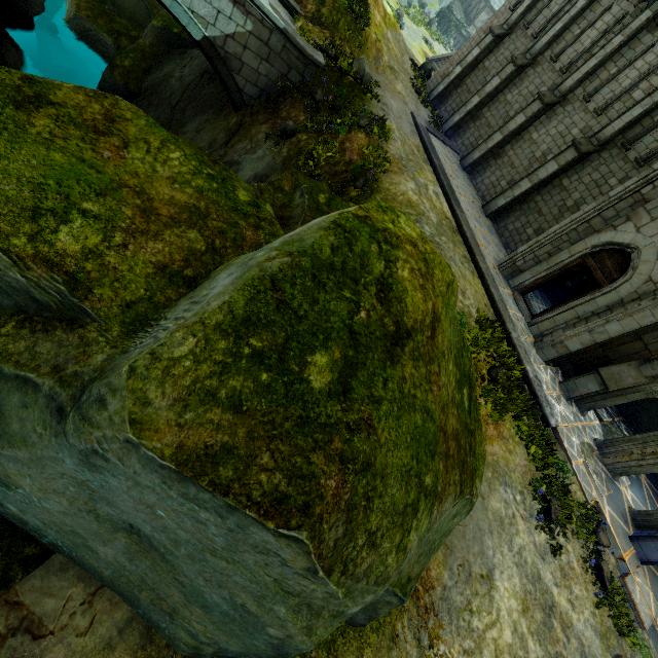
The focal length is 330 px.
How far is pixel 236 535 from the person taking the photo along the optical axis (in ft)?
7.08

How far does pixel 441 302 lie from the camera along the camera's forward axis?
3416mm

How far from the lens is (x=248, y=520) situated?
6.62ft

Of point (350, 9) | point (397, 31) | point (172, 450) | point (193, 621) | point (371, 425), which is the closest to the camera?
point (172, 450)

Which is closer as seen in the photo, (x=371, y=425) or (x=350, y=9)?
(x=371, y=425)

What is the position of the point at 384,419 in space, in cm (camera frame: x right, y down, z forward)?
(41, 68, 244)

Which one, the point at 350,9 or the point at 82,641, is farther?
the point at 350,9

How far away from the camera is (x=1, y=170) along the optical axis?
2.84 metres

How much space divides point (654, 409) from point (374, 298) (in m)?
17.3

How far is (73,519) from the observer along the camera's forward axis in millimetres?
2865

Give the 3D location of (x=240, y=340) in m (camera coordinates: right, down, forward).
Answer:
(-0.63, 0.08, 2.32)

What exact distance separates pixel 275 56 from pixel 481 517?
638 inches

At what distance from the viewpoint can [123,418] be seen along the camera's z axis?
2.08 meters

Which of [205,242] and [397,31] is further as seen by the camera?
[397,31]

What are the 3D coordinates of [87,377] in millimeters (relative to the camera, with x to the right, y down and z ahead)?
(-1793, 363, 2447)

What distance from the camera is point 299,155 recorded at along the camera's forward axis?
1271cm

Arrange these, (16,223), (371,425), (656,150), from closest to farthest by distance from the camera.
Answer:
(371,425)
(16,223)
(656,150)

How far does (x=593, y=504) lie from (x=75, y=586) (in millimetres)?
12502

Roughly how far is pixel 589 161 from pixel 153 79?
65.5 feet

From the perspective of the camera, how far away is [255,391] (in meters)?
2.23

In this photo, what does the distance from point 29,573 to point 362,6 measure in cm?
2158

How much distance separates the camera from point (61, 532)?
3088 mm

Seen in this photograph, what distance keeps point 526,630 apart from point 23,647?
8136mm
